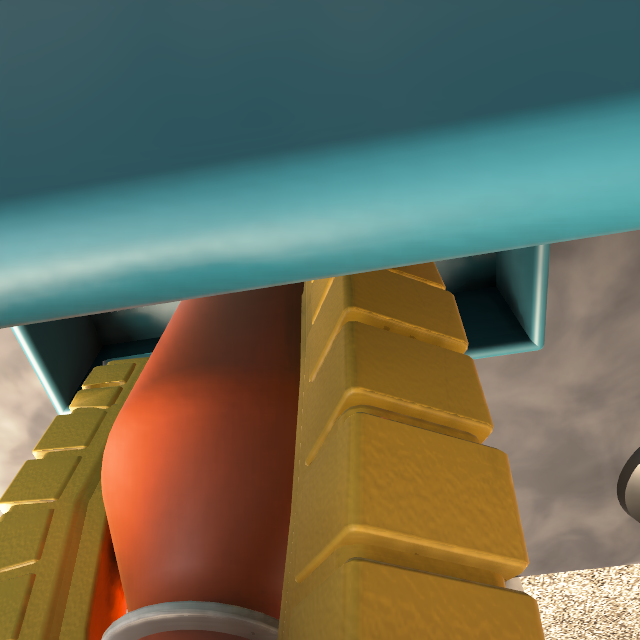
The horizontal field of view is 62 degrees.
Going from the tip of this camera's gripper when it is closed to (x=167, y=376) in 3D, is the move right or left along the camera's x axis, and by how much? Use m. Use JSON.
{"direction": "left", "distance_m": 0.018}

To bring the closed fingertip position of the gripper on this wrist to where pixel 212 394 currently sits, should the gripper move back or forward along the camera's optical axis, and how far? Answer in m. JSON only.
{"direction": "back", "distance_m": 0.057}

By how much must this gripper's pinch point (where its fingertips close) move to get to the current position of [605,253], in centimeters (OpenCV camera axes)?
(12.7, -3.9, 8.3)

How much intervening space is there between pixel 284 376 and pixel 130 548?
3.4 cm

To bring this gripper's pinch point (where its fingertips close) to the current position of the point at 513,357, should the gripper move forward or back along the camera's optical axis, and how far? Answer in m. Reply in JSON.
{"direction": "forward", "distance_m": 0.110}

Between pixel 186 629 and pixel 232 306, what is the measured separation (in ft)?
0.183

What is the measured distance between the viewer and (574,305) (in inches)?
9.30

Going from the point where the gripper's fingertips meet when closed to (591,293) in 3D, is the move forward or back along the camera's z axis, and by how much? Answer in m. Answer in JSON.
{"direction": "forward", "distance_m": 0.093}

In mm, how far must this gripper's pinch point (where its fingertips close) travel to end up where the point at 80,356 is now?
114

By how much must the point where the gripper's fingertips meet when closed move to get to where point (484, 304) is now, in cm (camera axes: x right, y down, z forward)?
(7.3, -1.7, 7.1)

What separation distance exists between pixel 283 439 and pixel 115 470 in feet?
0.096

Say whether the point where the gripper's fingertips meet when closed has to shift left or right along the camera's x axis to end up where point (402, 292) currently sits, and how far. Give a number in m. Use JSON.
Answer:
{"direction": "right", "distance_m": 0.019}

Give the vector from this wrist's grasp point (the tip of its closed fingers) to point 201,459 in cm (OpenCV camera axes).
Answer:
(-0.9, 1.0, -6.2)

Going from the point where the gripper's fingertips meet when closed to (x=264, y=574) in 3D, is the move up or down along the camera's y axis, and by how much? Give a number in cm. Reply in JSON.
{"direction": "down", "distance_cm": 2.4}

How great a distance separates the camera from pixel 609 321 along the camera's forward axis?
0.241m

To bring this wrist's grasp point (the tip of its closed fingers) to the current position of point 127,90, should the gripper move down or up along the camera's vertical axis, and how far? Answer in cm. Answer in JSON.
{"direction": "up", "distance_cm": 2.8}

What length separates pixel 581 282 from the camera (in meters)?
0.230

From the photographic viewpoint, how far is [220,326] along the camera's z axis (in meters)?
0.098

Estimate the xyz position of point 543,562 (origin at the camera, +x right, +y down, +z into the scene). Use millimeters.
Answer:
(138, 150, 330)

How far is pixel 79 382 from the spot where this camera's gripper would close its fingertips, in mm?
112
